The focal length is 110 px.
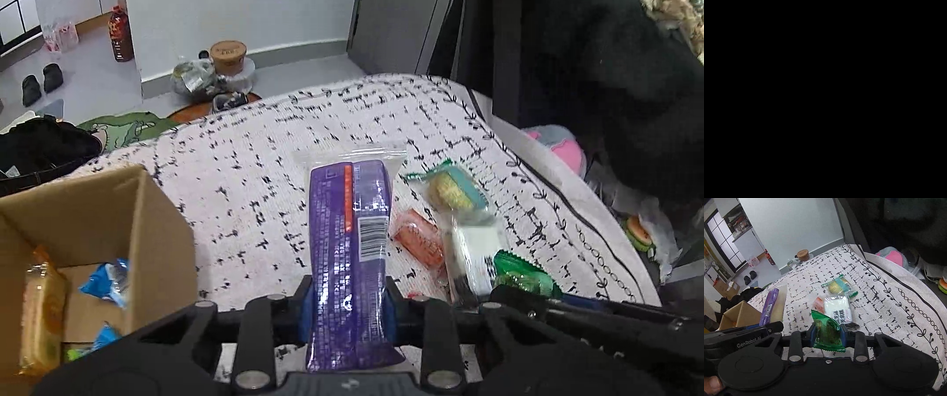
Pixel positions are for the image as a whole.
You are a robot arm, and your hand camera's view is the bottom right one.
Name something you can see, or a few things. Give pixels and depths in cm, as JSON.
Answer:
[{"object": "small green snack packet", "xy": [827, 332], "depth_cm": 12.8}, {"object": "round yellow biscuit", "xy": [837, 286], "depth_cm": 26.2}]

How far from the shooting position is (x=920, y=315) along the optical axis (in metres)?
0.162

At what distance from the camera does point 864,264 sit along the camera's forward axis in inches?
10.76

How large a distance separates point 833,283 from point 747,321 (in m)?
0.236

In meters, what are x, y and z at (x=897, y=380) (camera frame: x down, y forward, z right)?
(0.037, 0.035, 0.031)

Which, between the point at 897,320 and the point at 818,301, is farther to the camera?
the point at 818,301

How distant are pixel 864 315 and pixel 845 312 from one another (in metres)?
0.042

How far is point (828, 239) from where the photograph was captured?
4.233 feet

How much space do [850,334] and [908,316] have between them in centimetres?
14.7

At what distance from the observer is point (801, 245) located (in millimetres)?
1210

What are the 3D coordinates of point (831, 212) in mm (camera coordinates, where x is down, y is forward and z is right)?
(-988, 1041, 25)

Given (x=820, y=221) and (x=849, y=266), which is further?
(x=820, y=221)

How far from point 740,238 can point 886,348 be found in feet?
8.707

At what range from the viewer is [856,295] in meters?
0.259

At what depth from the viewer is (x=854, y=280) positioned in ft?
0.926

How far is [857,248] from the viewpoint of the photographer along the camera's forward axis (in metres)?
0.360

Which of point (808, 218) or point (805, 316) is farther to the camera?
point (808, 218)

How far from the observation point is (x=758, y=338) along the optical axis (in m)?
0.100
